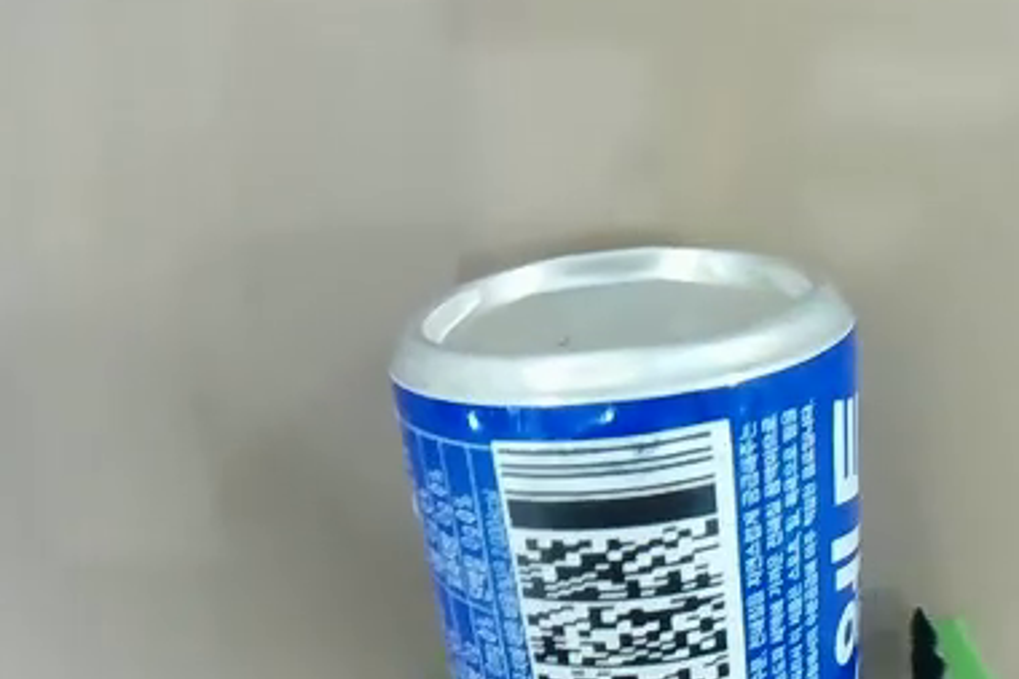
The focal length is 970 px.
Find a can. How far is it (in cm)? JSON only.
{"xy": [631, 417], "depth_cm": 8.8}
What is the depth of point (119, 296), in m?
0.13
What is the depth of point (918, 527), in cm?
14.1
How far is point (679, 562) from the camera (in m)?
0.09
